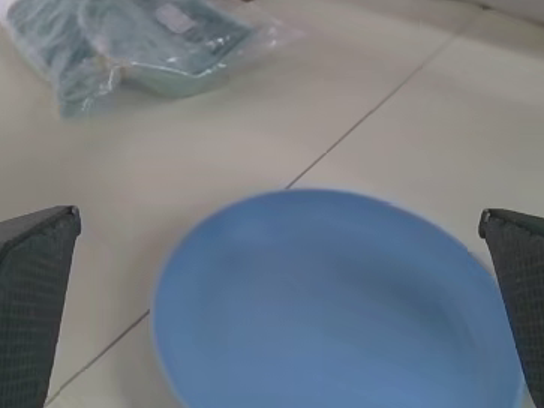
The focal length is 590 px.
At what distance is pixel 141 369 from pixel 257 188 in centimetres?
17.0

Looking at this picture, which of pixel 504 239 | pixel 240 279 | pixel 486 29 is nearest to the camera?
pixel 504 239

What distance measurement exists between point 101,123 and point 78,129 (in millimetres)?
19

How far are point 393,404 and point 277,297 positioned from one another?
3.41 inches

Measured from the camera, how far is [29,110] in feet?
1.621

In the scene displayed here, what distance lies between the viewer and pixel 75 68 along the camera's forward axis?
490mm

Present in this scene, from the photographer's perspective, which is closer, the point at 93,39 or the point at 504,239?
the point at 504,239

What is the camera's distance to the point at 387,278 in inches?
14.37

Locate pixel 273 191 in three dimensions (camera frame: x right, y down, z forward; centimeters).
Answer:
(0.1, -0.9, 43.5)

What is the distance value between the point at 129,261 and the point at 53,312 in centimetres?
28.6

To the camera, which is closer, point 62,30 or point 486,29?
point 62,30

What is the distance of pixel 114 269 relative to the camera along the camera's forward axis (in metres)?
0.362

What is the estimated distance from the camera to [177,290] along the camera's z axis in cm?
33.5

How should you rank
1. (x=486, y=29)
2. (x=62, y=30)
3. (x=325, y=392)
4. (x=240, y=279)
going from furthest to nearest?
(x=486, y=29) → (x=62, y=30) → (x=240, y=279) → (x=325, y=392)

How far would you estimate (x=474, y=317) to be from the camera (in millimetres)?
338

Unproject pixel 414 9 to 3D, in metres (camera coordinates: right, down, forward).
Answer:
(0.167, -0.229, 0.704)

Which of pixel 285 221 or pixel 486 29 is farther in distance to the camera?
pixel 486 29

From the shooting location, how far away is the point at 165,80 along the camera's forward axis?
50.4cm

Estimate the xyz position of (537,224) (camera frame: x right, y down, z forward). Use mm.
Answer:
(41, 3, 94)

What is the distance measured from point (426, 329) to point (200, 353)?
0.125m

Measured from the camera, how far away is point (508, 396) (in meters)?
0.290

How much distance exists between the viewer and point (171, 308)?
12.80 inches

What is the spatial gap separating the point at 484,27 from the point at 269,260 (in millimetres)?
457
